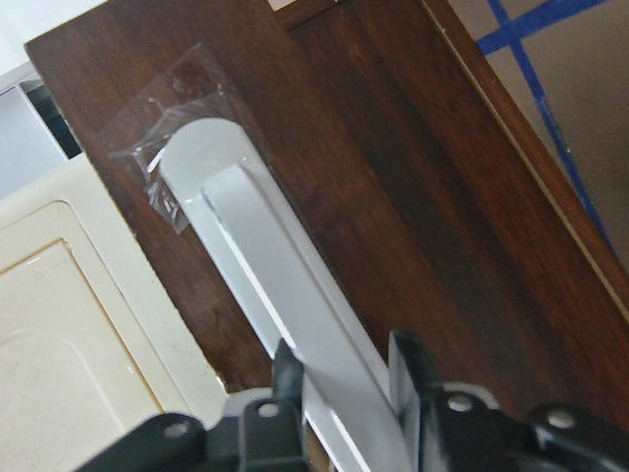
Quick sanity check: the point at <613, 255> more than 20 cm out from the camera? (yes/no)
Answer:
yes
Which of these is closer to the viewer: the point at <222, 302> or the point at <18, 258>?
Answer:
point at <222, 302>
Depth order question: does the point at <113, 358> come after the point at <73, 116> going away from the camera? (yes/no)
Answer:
yes
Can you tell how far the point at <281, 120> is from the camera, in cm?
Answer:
17.1
